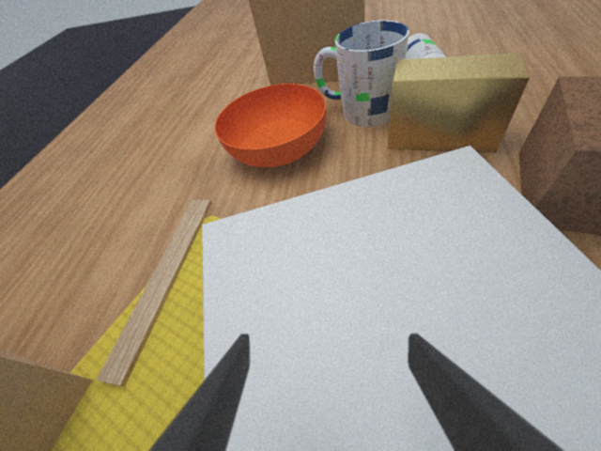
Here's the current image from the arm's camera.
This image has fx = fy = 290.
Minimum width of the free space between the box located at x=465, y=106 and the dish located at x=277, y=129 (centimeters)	6.8
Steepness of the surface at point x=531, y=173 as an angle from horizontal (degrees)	90
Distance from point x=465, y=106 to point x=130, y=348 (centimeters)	34.8
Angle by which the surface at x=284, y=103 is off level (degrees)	63
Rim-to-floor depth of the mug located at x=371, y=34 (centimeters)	8.1
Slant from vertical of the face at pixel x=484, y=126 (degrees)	0
